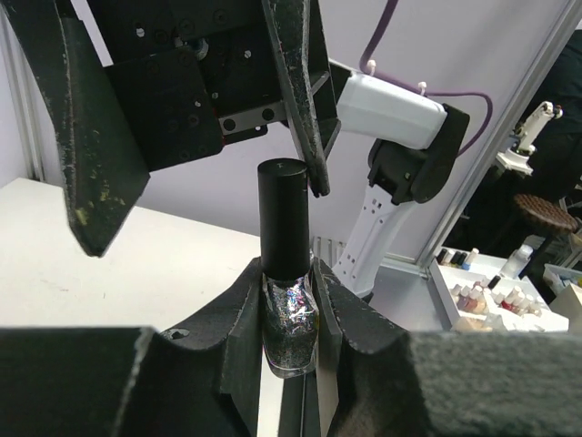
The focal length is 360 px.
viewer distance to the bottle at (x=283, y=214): 0.110 metres
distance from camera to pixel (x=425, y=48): 0.677 metres
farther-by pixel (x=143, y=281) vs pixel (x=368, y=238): 0.165 metres
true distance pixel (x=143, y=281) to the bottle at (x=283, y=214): 0.655 metres
